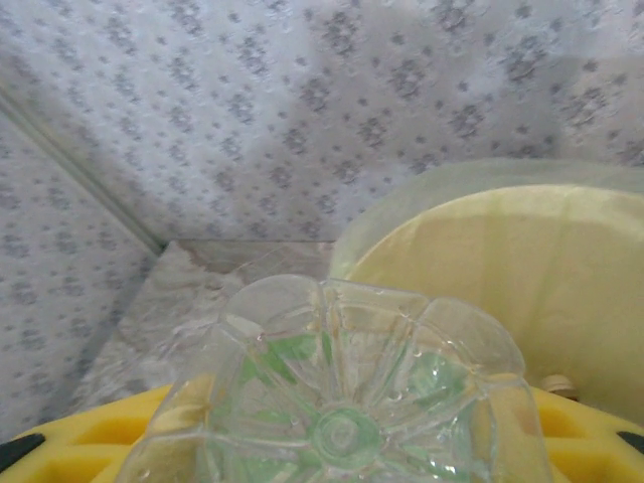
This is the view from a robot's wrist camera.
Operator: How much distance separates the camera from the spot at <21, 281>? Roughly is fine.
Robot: 69 cm, roughly.
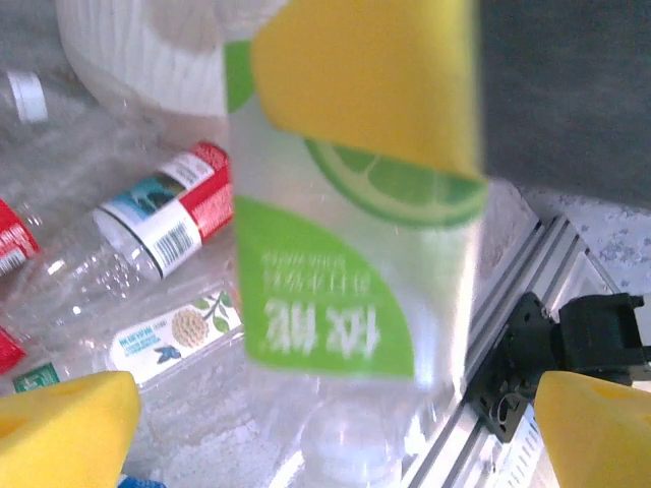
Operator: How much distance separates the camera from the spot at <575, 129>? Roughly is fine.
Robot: 5 cm, roughly.
